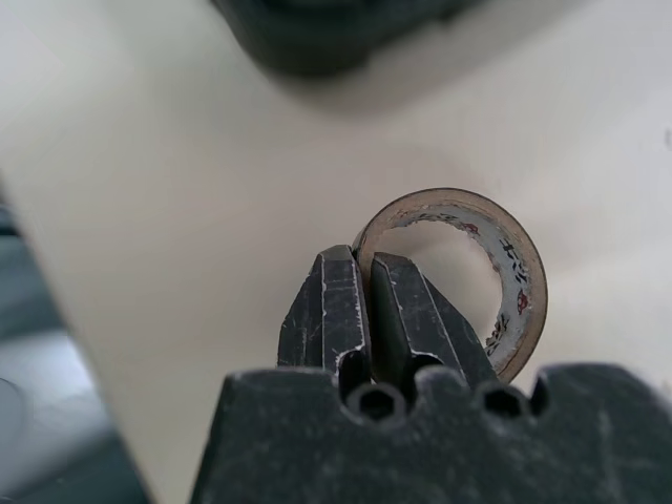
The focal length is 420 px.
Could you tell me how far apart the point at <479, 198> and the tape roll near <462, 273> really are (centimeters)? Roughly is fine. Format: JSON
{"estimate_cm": 2}
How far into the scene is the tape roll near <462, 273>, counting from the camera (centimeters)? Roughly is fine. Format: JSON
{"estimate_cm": 11}
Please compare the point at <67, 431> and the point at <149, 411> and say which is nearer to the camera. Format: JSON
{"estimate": "point at <149, 411>"}
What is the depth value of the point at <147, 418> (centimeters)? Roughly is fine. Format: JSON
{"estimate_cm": 10}
